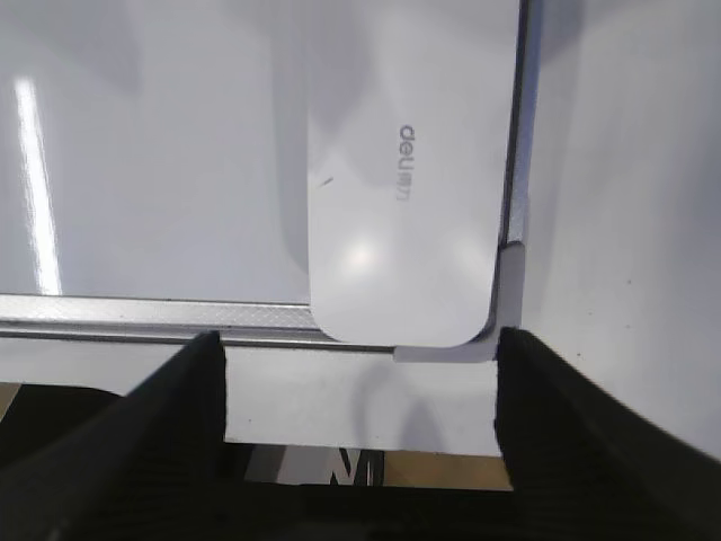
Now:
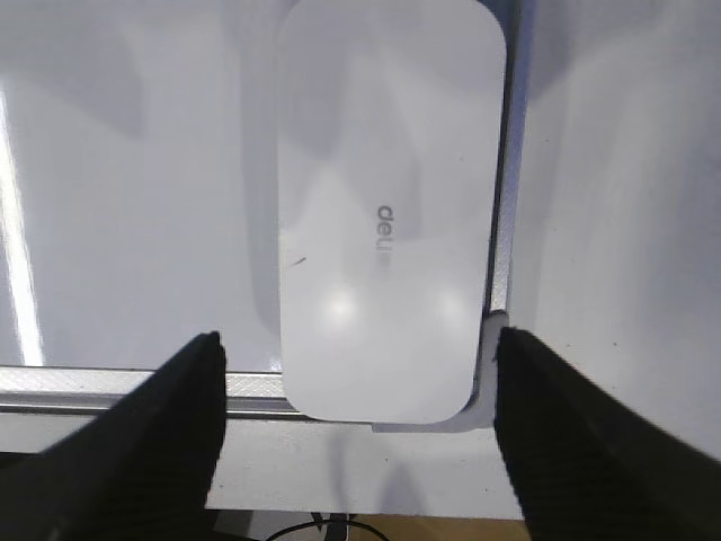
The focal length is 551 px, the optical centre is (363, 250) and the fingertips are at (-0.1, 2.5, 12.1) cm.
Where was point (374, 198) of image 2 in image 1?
[397, 120]
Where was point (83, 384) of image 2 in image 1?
[122, 314]
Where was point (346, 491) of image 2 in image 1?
[368, 428]
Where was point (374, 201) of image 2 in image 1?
[397, 122]
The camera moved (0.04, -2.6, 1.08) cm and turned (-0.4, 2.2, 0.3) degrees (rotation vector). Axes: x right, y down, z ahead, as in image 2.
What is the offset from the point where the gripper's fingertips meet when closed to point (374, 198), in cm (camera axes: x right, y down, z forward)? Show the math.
In image 1: (397, 120)
Lens distortion: small
Without the rotation = (397, 120) rotated by (0.4, -2.2, -0.3) degrees = (375, 116)
Parallax in y = 116 - 198 = -82 px
Pixels from centre = 116 - 250 = -134 px
Depth = (focal length · move down - pixels from centre · move ahead) / parallax = (551 · (-2.6) - (-134) · 1.08) / (-82) = (-1432.6 - (-144.72)) / (-82) = -1287.88 / (-82) = 15.7 cm
Right of the camera = (x - centre x) · depth / focal length = (374 - 363) · 15.7 / 551 = 0.3 cm
Down from the camera = (y - centre y) · depth / focal length = (198 - 250) · 15.7 / 551 = -1.5 cm
Offset = (right, down, depth) - fingertips = (0.3, -1.5, 15.7) - (-0.1, 2.5, 12.1) = (0.4, -4.0, 3.6) cm
Between the fingers? no
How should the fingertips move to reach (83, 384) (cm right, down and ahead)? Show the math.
In image 1: (122, 314)
Lens distortion: small
Without the rotation = (122, 314) rotated by (0.4, -2.2, -0.3) degrees = (97, 313)
Parallax in y = 313 - 384 = -71 px
Pixels from centre = 313 - 250 = 63 px
Depth = (focal length · move down - pixels from centre · move ahead) / parallax = (551 · (-2.6) - 63 · 1.08) / (-71) = (-1432.6 - 68.04) / (-71) = -1500.64 / (-71) = 21.1 cm
Right of the camera = (x - centre x) · depth / focal length = (83 - 363) · 21.1 / 551 = -10.7 cm
Down from the camera = (y - centre y) · depth / focal length = (384 - 250) · 21.1 / 551 = 5.1 cm
Offset = (right, down, depth) - fingertips = (-10.7, 5.1, 21.1) - (-0.1, 2.5, 12.1) = (-10.6, 2.6, 9.0) cm
Between the fingers? no
